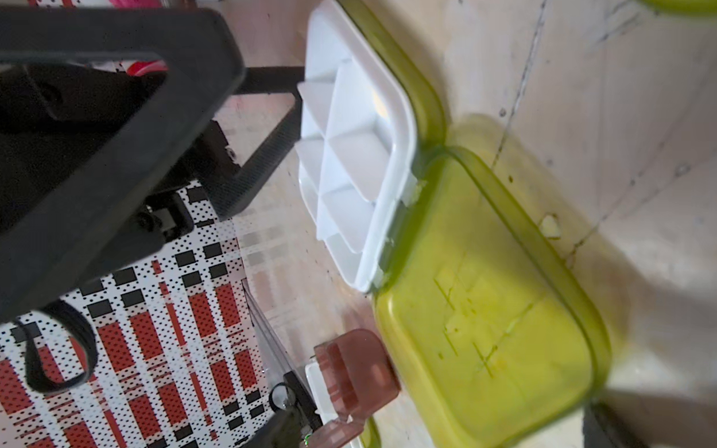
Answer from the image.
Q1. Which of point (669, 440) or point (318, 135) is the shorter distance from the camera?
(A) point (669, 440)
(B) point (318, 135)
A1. A

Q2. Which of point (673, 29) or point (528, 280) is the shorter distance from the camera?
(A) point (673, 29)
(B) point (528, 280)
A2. A

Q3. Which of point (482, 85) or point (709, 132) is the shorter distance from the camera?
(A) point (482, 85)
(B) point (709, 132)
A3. B

